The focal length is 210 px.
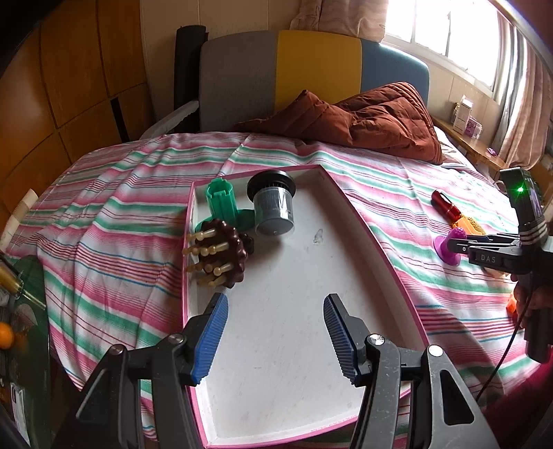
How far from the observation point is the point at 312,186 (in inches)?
11.96

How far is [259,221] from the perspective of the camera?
211 mm

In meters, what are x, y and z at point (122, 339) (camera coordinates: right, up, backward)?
(-0.157, -0.100, -0.159)

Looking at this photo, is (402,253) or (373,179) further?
(373,179)

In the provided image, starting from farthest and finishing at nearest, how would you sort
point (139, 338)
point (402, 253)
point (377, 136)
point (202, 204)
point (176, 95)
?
point (176, 95) > point (377, 136) > point (202, 204) > point (402, 253) > point (139, 338)

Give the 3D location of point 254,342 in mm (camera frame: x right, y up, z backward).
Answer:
(-18, -86, -168)

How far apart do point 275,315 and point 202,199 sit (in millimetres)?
192

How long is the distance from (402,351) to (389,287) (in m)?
0.13

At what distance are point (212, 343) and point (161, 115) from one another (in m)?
1.55

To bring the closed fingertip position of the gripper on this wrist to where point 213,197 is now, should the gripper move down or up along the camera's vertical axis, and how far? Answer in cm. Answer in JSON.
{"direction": "up", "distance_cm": 8.0}

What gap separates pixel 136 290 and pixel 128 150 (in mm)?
491

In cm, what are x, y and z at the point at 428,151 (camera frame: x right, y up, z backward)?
(39.4, 23.4, -40.4)

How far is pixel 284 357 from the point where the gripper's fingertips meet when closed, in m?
0.07

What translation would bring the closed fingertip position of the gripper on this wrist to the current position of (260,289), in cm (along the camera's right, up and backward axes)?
(-1.3, -1.1, -7.0)

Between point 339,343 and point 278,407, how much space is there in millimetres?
101

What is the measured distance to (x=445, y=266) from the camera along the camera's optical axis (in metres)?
0.22

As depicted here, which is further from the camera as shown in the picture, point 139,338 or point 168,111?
point 168,111

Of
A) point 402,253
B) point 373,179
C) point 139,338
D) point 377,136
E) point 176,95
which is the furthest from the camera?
point 176,95

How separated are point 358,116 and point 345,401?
61.0cm

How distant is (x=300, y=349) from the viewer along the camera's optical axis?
164 mm

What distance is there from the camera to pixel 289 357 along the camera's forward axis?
15.9 centimetres

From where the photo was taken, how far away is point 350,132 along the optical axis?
0.40 metres

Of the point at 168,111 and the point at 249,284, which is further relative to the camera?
the point at 168,111

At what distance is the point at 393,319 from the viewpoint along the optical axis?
175 millimetres

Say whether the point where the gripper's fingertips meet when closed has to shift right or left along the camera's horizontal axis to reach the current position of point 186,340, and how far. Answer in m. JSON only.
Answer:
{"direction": "left", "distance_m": 0.036}

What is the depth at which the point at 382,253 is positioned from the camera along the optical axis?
7.61 inches

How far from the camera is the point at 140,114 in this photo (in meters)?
0.94
